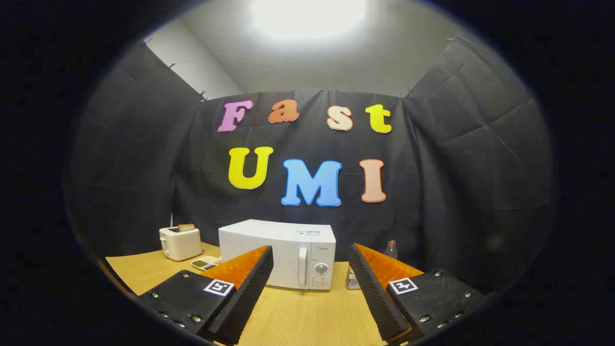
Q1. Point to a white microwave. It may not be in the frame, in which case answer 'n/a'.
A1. (280,250)

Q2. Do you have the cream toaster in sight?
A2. yes

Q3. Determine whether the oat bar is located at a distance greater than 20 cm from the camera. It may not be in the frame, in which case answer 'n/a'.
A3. n/a

